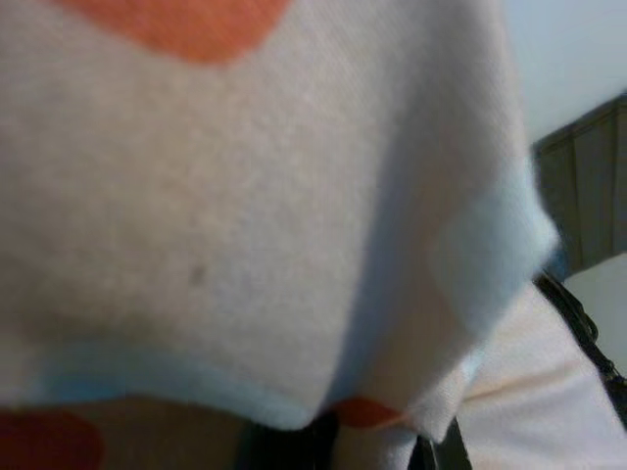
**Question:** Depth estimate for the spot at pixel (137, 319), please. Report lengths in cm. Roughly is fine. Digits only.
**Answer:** 6

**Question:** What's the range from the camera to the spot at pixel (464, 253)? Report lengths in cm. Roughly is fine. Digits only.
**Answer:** 7

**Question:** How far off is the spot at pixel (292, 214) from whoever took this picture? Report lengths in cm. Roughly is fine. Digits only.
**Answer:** 7

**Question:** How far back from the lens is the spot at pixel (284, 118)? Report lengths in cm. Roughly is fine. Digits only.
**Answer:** 6

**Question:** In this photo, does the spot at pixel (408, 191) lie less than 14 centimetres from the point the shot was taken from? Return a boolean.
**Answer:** true

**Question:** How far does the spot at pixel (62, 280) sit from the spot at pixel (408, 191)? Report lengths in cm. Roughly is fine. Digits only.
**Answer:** 6

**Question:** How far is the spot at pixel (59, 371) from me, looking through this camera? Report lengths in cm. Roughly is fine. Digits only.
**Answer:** 7

